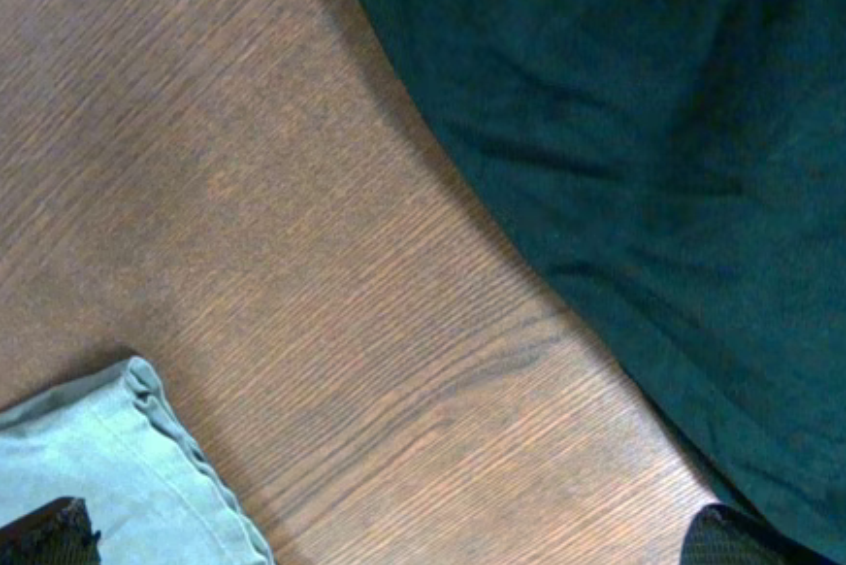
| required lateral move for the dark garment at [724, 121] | right |
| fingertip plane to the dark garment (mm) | 172 |
